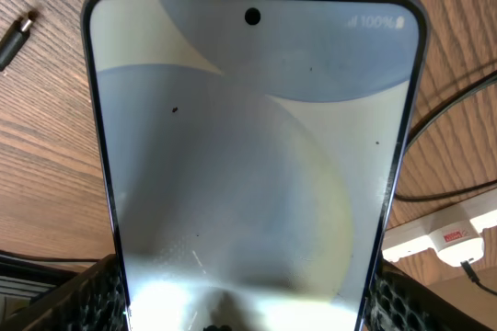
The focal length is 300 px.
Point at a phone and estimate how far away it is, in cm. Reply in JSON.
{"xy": [253, 91], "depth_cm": 6.8}
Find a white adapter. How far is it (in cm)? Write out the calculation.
Pixel: (445, 231)
Edges: (445, 208), (465, 260)
Apparent size = √((465 − 445)² + (260 − 208)²) = 56 px
Actual size ≈ 6.3 cm
Distance = focal length × actual size / apparent size = 300 × 6.3 / 56 = 33.8 cm
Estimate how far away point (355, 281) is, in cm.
8.3
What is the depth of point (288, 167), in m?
0.073
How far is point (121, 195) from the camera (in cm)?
7.8
